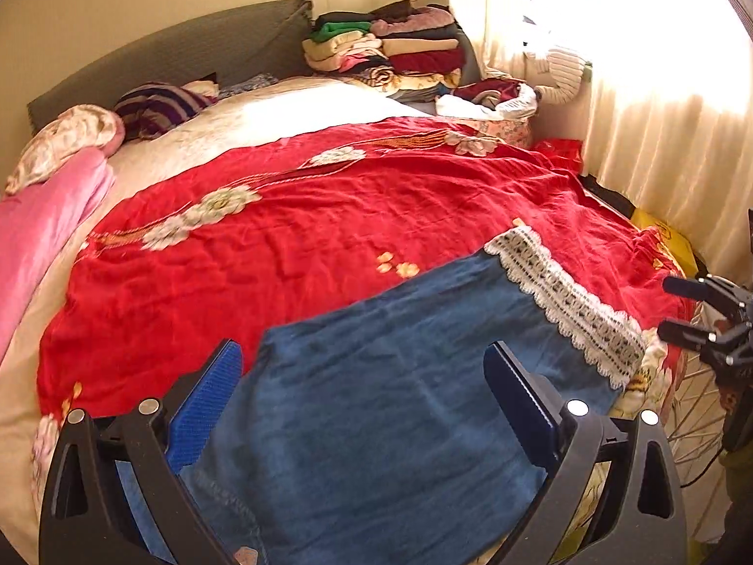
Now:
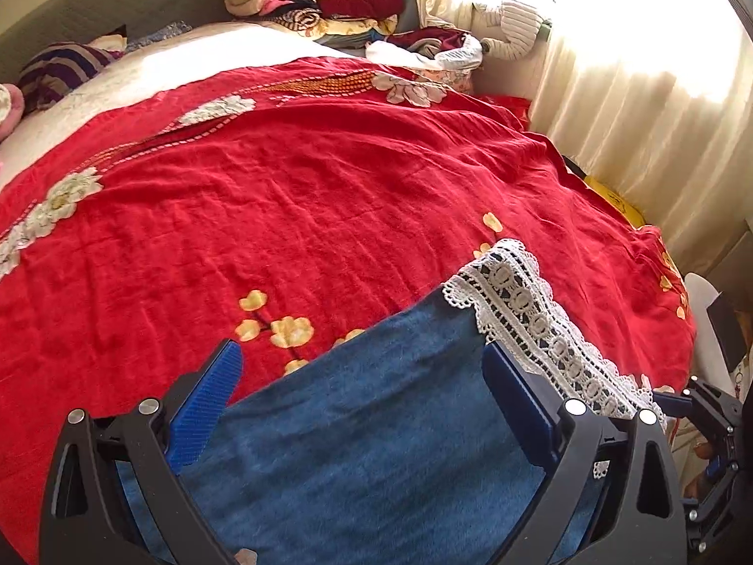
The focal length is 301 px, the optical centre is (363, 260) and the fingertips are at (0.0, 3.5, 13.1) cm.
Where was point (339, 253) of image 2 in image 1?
[432, 238]
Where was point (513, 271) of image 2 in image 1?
[522, 239]
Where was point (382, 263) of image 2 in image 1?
[455, 241]
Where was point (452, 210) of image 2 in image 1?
[494, 216]
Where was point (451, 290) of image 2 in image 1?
[488, 247]
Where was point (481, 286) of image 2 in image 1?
[505, 245]
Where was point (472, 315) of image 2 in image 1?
[498, 259]
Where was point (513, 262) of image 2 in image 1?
[523, 235]
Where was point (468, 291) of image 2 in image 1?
[497, 247]
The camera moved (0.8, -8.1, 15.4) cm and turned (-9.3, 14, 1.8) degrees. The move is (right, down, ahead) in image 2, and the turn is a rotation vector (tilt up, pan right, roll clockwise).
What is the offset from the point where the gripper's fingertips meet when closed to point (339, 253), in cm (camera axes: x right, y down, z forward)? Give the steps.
Match in image 1: (432, 238)
Lens distortion: small
Corrected for the turn = (432, 238) rotated by (9.3, -14, -1.8) degrees = (356, 188)
Shift in y = 188 - 253 = -65 px
Pixels from centre = 188 - 260 = -72 px
Depth = (focal length · move down - pixels from centre · move ahead) / shift = (301 · (-8.1) - (-72) · 15.4) / (-65) = (-2438.1 - (-1108.8)) / (-65) = -1329.3 / (-65) = 20.5 cm
Right of the camera = (x - centre x) · depth / focal length = (339 - 363) · 20.5 / 301 = -1.6 cm
Down from the camera = (y - centre y) · depth / focal length = (253 - 260) · 20.5 / 301 = -0.5 cm
From the fingertips = (right, down, depth) - fingertips = (-1.6, -0.5, 20.5) - (0.0, 3.5, 13.1) = (-1.6, -4.0, 7.4) cm
Between the fingers? no
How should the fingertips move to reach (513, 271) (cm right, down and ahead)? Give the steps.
Match in image 1: (522, 239)
Lens distortion: noticeable, but triangulation still works here
Corrected for the turn = (522, 239) rotated by (9.3, -14, -1.8) degrees = (438, 189)
Shift in y = 189 - 271 = -82 px
Pixels from centre = 189 - 260 = -71 px
Depth = (focal length · move down - pixels from centre · move ahead) / shift = (301 · (-8.1) - (-71) · 15.4) / (-82) = (-2438.1 - (-1093.4)) / (-82) = -1344.7 / (-82) = 16.4 cm
Right of the camera ≈ 8.9 cm
Down from the camera ≈ 0.7 cm
From the fingertips = (right, down, depth) - fingertips = (8.9, 0.7, 16.4) - (0.0, 3.5, 13.1) = (8.9, -2.8, 3.3) cm
Between the fingers? no
